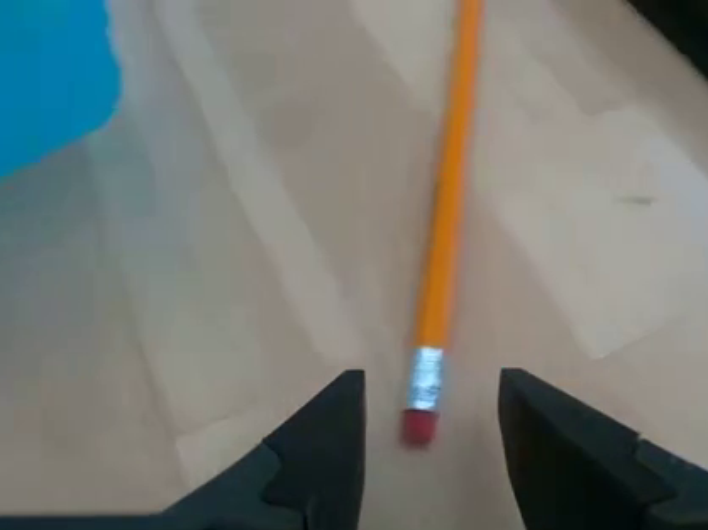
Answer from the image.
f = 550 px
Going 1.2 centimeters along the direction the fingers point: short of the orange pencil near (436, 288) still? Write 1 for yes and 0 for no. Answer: 1
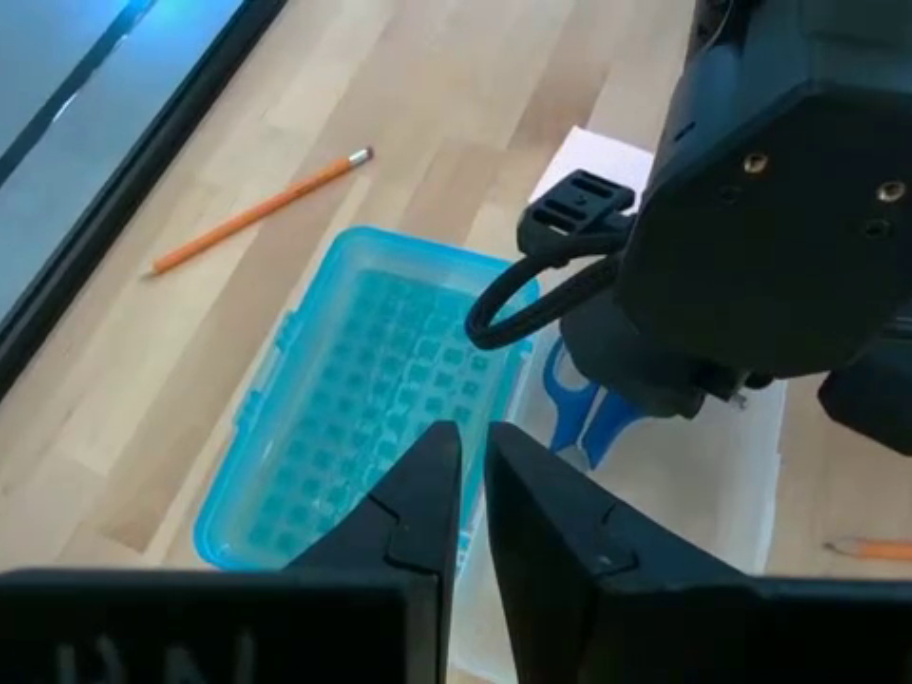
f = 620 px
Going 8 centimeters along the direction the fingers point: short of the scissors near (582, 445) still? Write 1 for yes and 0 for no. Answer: 1
